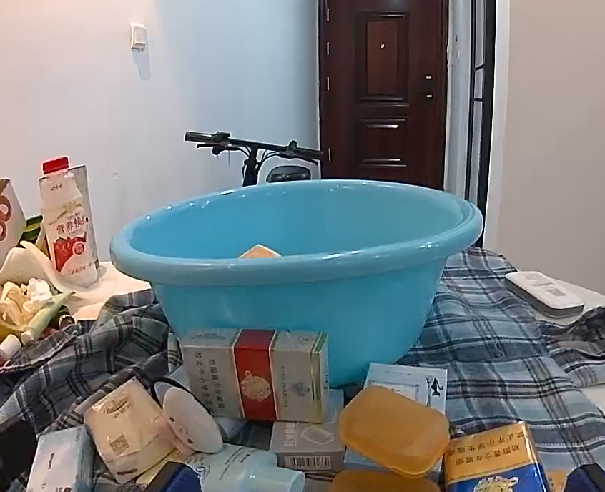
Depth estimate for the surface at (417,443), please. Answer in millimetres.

It's about 206 mm away.

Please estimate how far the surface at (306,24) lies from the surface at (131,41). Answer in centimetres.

The distance is about 252.7 cm.

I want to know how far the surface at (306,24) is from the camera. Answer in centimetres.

The camera is 348.9 cm from the surface at (306,24).

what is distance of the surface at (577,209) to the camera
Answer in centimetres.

Approximately 140.7 cm.

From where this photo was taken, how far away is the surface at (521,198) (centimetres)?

146.3 cm from the camera.

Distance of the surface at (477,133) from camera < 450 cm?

Yes.

